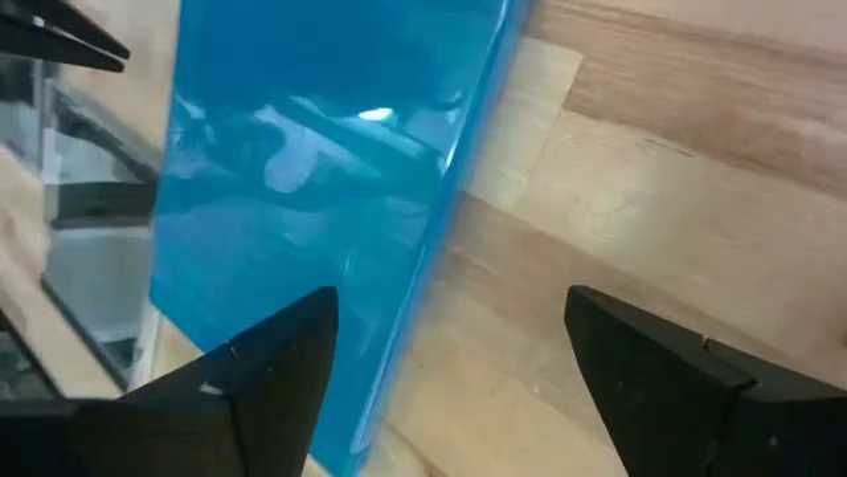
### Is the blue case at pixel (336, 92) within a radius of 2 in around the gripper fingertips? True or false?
false

